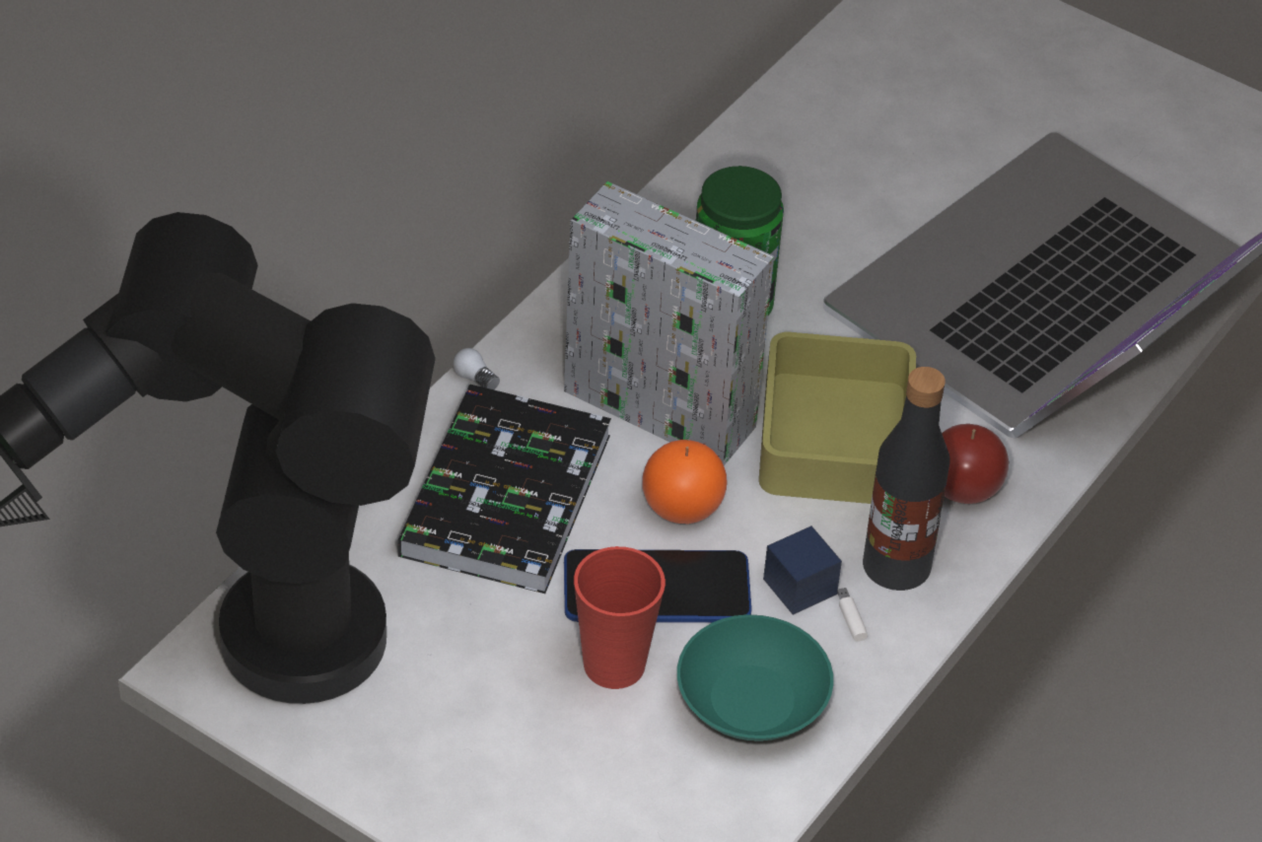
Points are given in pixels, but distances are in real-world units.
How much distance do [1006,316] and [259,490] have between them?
0.820 meters

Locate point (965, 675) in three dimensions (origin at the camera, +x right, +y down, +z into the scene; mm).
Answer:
(384, 292, 3552)

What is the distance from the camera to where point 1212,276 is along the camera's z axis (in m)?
2.771

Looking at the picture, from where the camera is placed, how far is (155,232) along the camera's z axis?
253.8 centimetres

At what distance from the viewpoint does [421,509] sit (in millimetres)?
2678

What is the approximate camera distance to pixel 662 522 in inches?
106.70

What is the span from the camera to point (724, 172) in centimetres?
281.2

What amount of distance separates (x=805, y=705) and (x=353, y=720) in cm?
37.3

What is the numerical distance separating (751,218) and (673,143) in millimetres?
1397

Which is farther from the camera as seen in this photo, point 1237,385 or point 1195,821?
point 1237,385

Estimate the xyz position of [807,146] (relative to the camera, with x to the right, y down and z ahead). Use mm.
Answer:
(175, -271, 3055)

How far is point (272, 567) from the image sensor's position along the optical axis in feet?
8.026

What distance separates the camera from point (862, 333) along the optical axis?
2872mm

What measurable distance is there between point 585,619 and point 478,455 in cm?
26.0

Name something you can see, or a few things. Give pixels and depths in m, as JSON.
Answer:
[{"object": "book", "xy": [505, 488], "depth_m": 2.698}, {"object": "bin", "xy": [829, 413], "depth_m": 2.804}]

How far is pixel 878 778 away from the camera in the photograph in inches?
135.73

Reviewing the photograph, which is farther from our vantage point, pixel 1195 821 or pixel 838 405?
pixel 1195 821

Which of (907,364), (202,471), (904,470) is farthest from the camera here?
(202,471)
